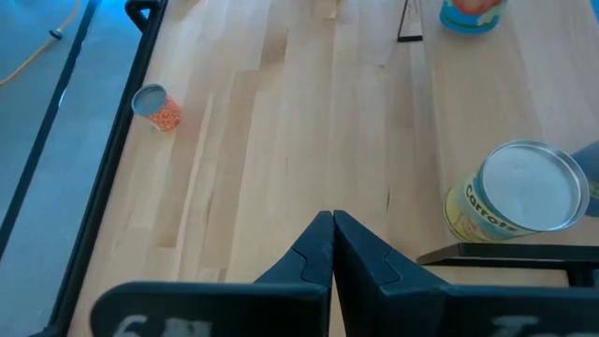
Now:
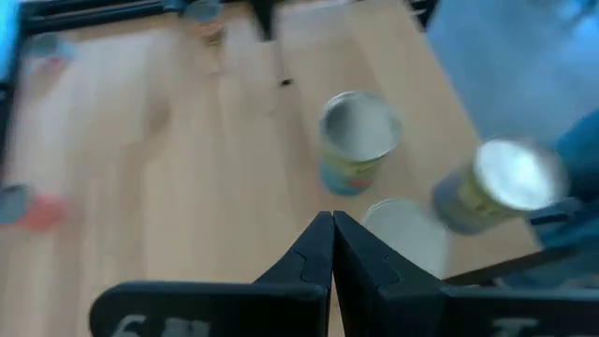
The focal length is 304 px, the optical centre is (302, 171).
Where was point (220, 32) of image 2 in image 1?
out of view
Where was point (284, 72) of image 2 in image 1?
[402, 28]
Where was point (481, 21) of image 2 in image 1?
out of view
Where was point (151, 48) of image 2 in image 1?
out of view
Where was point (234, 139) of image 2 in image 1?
[341, 84]
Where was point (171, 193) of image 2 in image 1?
[275, 121]
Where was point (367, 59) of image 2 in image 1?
[511, 17]
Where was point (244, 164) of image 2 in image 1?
[347, 109]
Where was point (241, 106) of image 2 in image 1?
[353, 54]
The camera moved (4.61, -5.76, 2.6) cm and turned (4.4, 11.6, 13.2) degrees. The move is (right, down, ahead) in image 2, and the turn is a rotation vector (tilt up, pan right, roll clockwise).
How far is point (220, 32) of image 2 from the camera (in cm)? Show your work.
Match in image 1: out of view, so can't triangulate
Depth ~ 61.0 cm
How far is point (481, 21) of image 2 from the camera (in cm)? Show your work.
Match in image 1: out of view, so can't triangulate
Depth ~ 170.5 cm
